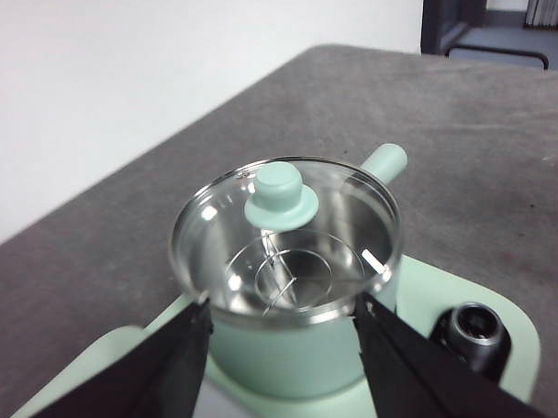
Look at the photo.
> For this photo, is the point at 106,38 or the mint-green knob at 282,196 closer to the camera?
mint-green knob at 282,196
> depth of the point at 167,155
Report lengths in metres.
0.652
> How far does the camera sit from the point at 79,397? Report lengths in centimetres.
7.5
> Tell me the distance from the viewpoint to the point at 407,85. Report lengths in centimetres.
73.2
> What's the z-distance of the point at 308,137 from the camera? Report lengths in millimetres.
639
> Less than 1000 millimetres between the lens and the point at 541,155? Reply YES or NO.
YES.
